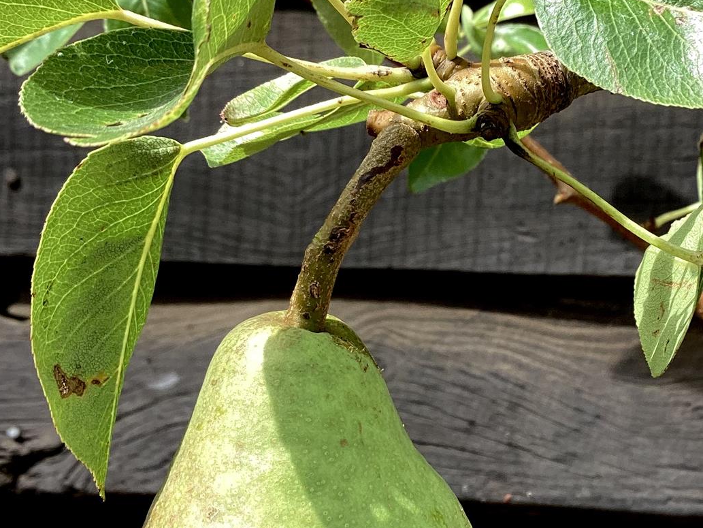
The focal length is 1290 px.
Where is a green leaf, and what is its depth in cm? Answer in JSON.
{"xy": [99, 287], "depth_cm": 25.9}
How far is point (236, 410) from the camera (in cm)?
27.9
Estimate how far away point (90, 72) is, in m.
0.271
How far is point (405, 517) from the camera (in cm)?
26.7
